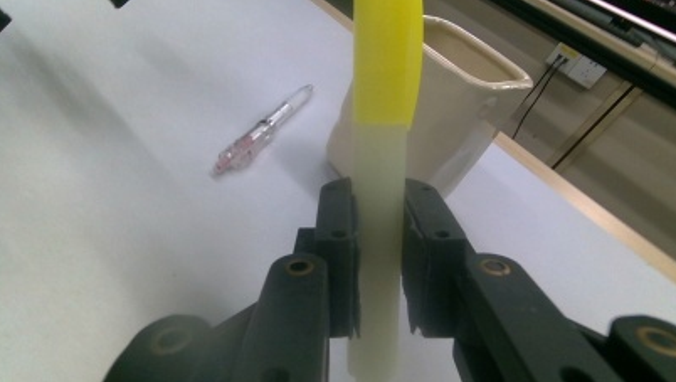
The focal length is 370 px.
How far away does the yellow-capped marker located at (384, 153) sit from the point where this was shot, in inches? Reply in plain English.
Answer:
The yellow-capped marker located at (384, 153) sits 3.4 inches from the camera.
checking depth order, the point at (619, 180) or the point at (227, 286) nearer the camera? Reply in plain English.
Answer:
Of the point at (619, 180) and the point at (227, 286), the shallower in depth is the point at (227, 286).
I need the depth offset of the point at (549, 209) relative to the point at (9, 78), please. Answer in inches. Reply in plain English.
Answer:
Along the viewing axis, the point at (549, 209) lies beyond the point at (9, 78) by 4.6 inches.
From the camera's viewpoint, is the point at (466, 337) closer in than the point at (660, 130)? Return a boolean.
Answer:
True
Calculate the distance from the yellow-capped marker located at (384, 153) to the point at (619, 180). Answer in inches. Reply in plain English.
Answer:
Going straight from the yellow-capped marker located at (384, 153) to the point at (619, 180) covers 59.5 inches.
